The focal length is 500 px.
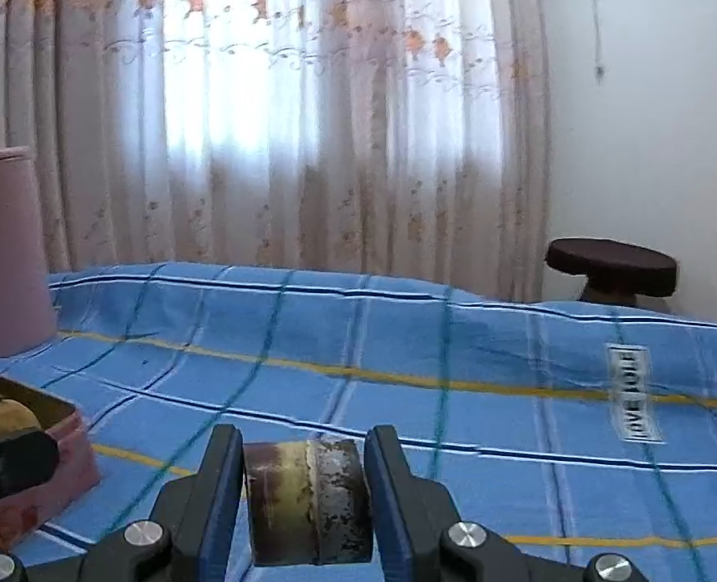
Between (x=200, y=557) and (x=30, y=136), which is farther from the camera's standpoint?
(x=30, y=136)

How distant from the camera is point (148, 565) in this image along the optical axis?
6.6 cm

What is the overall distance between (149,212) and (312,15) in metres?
0.787

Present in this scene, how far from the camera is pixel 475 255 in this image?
2.099 meters

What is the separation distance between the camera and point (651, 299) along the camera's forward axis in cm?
198.1

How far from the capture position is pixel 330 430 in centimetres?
32.2

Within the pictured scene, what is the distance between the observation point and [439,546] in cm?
7.6

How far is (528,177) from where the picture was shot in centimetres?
226.3

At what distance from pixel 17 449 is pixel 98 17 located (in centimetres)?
115.1

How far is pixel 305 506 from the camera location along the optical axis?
0.337 feet

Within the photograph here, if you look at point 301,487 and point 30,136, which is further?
point 30,136

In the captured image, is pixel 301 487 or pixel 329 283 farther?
pixel 329 283

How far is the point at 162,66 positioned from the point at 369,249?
0.858 metres

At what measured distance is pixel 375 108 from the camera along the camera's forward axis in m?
1.521

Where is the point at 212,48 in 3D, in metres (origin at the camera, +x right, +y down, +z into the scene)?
(-0.369, -0.653, 1.166)

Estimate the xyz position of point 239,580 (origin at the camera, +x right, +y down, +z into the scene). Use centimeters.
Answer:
(-5.0, 13.0, 19.0)

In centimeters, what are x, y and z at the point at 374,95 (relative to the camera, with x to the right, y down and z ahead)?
(6.2, -62.5, 150.7)

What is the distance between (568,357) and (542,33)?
2357 mm

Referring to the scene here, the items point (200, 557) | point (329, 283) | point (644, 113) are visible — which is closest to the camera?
point (200, 557)

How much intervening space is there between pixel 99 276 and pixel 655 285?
191.5 centimetres

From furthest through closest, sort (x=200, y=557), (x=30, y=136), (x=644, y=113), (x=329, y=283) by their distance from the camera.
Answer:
(x=644, y=113) > (x=30, y=136) > (x=329, y=283) > (x=200, y=557)

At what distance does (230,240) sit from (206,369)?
975 millimetres

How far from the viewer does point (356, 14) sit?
1352 mm
